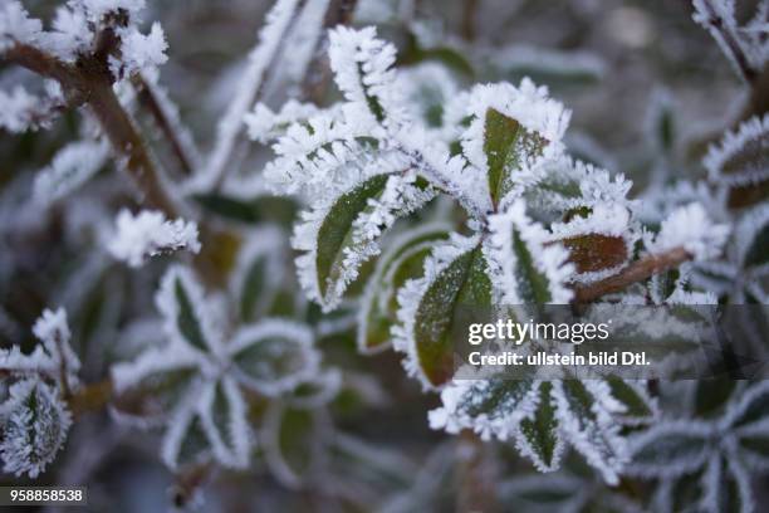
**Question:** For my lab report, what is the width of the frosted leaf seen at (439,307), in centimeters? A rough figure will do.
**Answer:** Approximately 2 centimetres.

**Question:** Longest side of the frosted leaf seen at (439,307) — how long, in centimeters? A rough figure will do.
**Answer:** That's around 3 centimetres.

